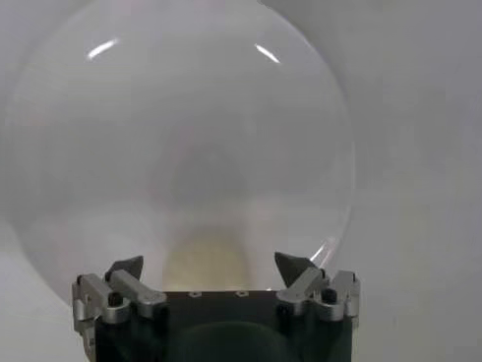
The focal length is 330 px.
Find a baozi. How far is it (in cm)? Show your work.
Pixel: (209, 246)
Edges: (165, 263), (248, 263)
Size in pixels = 248 − 165 = 83 px
True size ≈ 8.0 cm
Depth = focal length × true size ÷ size in pixels = 330 × 8.0 ÷ 83 = 31.8 cm
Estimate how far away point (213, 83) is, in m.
0.30
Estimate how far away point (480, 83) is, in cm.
33.0
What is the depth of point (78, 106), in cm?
28.5
